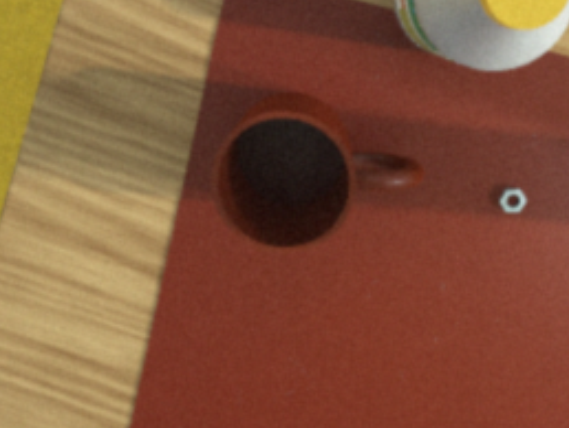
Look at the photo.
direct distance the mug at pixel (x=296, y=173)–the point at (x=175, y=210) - 3 inches
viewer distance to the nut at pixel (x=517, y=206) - 18 inches
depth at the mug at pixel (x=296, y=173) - 18 inches
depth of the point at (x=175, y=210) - 19 inches
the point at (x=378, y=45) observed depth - 17 inches
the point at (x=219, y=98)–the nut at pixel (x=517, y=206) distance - 7 inches
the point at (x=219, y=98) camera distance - 18 inches
